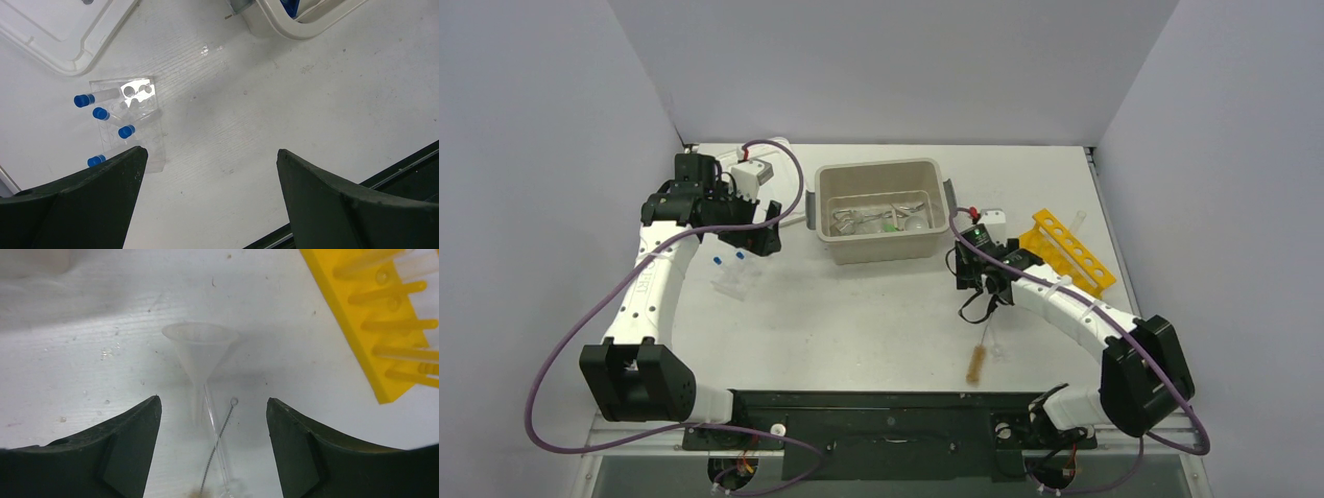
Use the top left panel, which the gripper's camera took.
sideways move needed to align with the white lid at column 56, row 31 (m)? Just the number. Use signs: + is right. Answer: -0.211
